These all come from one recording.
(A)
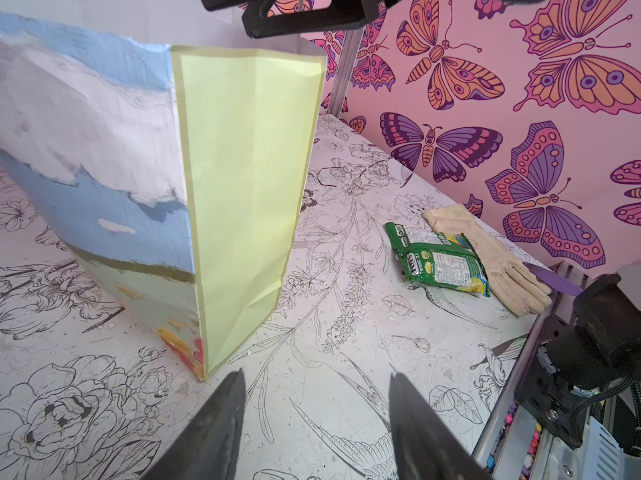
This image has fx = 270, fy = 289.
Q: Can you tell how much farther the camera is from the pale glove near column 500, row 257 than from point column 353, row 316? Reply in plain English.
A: Estimated 0.161m.
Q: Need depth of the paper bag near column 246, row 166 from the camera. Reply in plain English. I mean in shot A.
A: I'd estimate 0.164m.
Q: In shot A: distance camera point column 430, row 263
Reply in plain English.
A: It's 0.434m away.
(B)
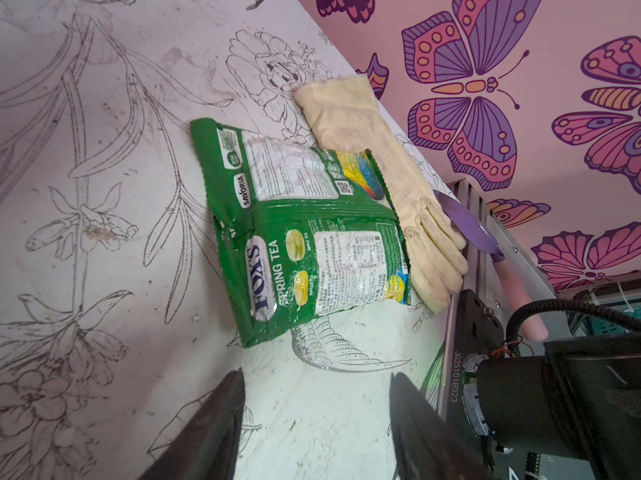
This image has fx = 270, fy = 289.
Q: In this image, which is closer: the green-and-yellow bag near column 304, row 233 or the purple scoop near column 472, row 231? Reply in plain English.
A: The green-and-yellow bag is closer to the camera.
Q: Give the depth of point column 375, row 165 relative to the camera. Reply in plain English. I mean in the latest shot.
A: That's 0.239m.
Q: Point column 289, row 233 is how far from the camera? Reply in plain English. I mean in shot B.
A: 0.154m.
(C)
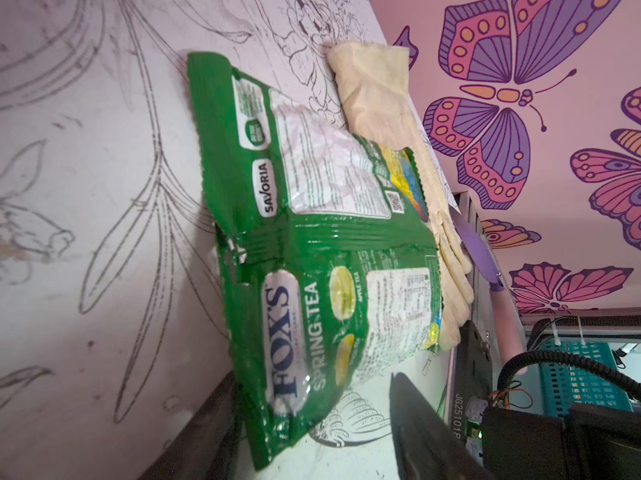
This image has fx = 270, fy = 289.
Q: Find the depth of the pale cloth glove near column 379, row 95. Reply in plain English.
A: 0.223m, roughly.
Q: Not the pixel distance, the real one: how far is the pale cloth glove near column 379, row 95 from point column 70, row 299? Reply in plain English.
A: Around 0.229m, point to point.
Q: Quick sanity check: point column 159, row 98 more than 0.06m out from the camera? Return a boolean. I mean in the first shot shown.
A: true
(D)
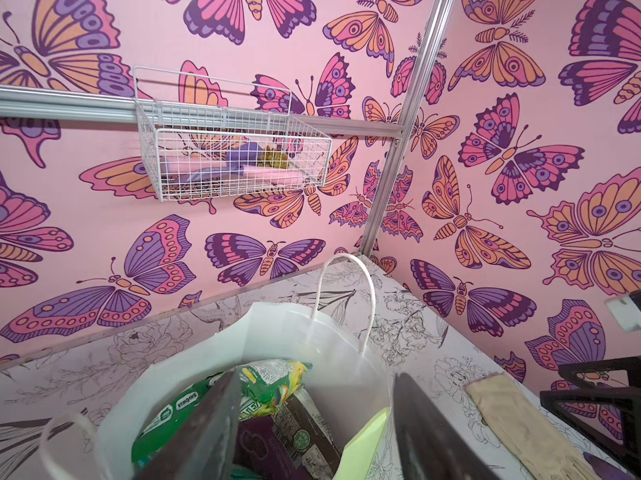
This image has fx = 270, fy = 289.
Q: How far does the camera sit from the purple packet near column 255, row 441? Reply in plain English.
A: 0.315m.
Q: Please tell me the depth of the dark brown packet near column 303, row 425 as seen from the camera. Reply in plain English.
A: About 0.295m.
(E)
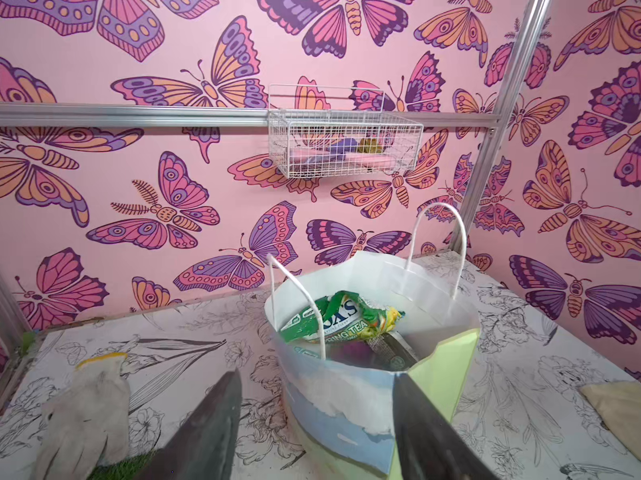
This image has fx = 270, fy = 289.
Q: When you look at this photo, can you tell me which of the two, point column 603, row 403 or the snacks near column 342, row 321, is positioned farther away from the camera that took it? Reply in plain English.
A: Point column 603, row 403 is deeper.
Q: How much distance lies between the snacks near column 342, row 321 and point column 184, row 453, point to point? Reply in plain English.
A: Looks like 0.289m.
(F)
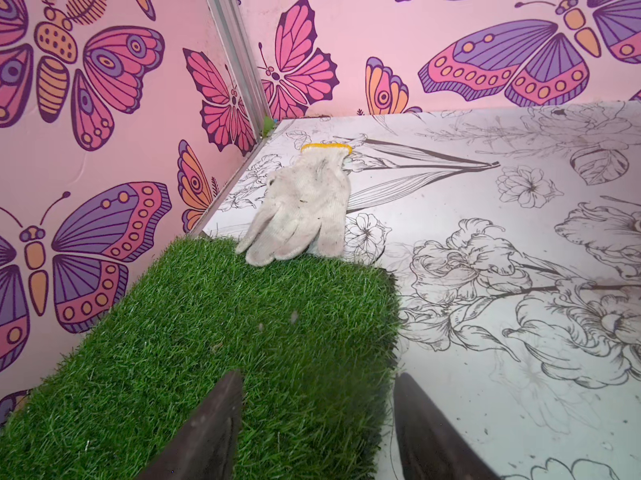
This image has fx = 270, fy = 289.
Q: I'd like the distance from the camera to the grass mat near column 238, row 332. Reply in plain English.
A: About 0.231m.
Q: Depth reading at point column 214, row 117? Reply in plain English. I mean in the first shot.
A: About 0.129m from the camera.
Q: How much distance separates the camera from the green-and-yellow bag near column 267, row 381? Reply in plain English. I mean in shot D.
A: The camera is 0.266m from the green-and-yellow bag near column 267, row 381.
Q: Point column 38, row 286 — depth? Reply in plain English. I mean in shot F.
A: 0.253m from the camera.
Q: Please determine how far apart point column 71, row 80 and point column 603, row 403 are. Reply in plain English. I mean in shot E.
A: I'd say 1.041m.
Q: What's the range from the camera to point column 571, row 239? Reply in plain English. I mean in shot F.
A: It's 0.239m away.
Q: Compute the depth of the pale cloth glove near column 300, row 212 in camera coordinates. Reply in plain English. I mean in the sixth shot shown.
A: Close to 0.322m.
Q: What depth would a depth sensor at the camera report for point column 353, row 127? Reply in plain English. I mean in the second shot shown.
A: 0.287m.
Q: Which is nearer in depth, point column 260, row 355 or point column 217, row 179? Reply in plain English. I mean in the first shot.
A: Point column 217, row 179 is closer.
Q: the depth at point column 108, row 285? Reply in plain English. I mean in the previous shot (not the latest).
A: Somewhere near 0.575m.
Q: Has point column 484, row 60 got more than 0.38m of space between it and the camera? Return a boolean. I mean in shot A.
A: true
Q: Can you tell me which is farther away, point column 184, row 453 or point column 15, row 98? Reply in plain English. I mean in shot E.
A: That would be point column 15, row 98.
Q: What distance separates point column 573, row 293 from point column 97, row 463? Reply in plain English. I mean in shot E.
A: approx 1.019m
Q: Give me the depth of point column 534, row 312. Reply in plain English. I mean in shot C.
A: It's roughly 0.509m from the lens.
